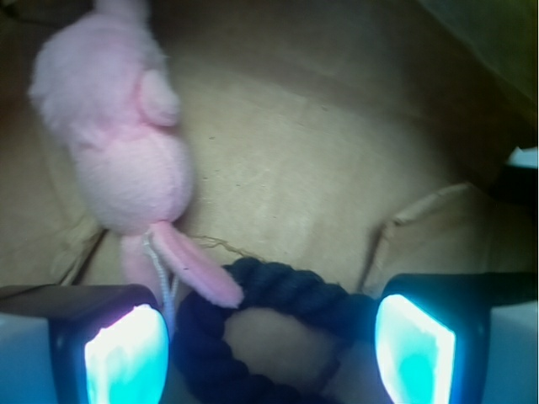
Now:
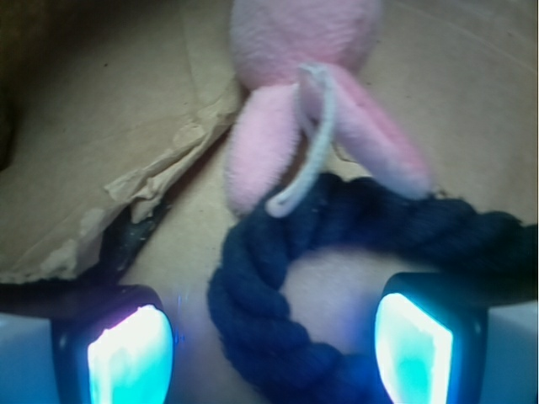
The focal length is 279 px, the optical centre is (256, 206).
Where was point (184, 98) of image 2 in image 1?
[53, 215]
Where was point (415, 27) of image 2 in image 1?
[241, 119]
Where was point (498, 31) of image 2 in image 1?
[312, 108]
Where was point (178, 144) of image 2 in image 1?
[56, 273]
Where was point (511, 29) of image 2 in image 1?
[324, 104]
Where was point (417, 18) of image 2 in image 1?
[242, 109]
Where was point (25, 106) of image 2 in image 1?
out of view
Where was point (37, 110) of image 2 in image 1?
out of view
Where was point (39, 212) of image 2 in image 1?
out of view
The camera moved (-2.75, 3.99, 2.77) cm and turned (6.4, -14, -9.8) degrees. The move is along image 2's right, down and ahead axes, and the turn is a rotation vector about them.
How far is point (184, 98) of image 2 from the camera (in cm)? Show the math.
In image 1: (53, 215)
Lens distortion: too large to triangulate
Depth by eye ≈ 8.9 cm
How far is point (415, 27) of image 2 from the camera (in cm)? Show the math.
In image 1: (241, 119)
Lens distortion: too large to triangulate
Depth by eye ≈ 8.9 cm
